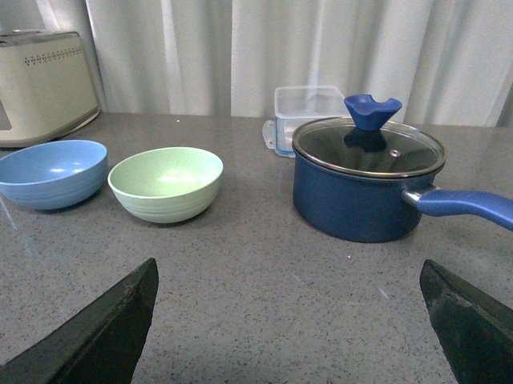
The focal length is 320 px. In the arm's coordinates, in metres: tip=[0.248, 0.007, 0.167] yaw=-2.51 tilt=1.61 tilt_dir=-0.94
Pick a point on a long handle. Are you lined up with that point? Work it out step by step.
Long handle: pixel (431, 200)
Where the gripper would land if lowered vertically: below the picture
Error right in the picture: about 0.145 m
Error up in the picture: about 0.171 m
Picture right, in the arm's axes = (cos(yaw), sin(yaw)) = (cos(-2.51), sin(-2.51)) = (-0.807, -0.590)
Picture up, in the arm's axes = (-sin(yaw), cos(yaw)) = (0.590, -0.807)
Move = error right * picture right + error up * picture up = 0.145 * (-0.807, -0.590) + 0.171 * (0.590, -0.807) = (-0.016, -0.224) m
Goal = tip + move = (0.248, 0.007) + (-0.016, -0.224) = (0.232, -0.217) m
Length of the move = sqrt((-0.016)^2 + (-0.224)^2) = 0.225 m
Lined up (within 0.02 m)? 0.225 >= 0.02, so no
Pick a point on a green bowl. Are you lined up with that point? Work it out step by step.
Green bowl: pixel (163, 184)
Where the gripper would land if lowered vertically: below the picture
Error right in the picture: about -0.139 m
Error up in the picture: about 0.308 m
Picture right, in the arm's axes = (cos(yaw), sin(yaw)) = (cos(-2.51), sin(-2.51)) = (-0.807, -0.590)
Picture up, in the arm's axes = (-sin(yaw), cos(yaw)) = (0.590, -0.807)
Move = error right * picture right + error up * picture up = -0.139 * (-0.807, -0.590) + 0.308 * (0.590, -0.807) = (0.294, -0.167) m
Goal = tip + move = (0.248, 0.007) + (0.294, -0.167) = (0.542, -0.160) m
Length of the move = sqrt(0.294^2 + (-0.167)^2) = 0.338 m
Lined up (within 0.02 m)? 0.338 >= 0.02, so no
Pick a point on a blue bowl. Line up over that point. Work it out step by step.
Blue bowl: pixel (61, 182)
Where the gripper would land if lowered vertically: below the picture
Error right in the picture: about -0.233 m
Error up in the picture: about 0.246 m
Picture right, in the arm's axes = (cos(yaw), sin(yaw)) = (cos(-2.51), sin(-2.51)) = (-0.807, -0.590)
Picture up, in the arm's axes = (-sin(yaw), cos(yaw)) = (0.590, -0.807)
Move = error right * picture right + error up * picture up = -0.233 * (-0.807, -0.590) + 0.246 * (0.590, -0.807) = (0.333, -0.061) m
Goal = tip + move = (0.248, 0.007) + (0.333, -0.061) = (0.581, -0.054) m
Length of the move = sqrt(0.333^2 + (-0.061)^2) = 0.339 m
Lined up to begin with (within 0.02 m)? 0.339 >= 0.02, so no
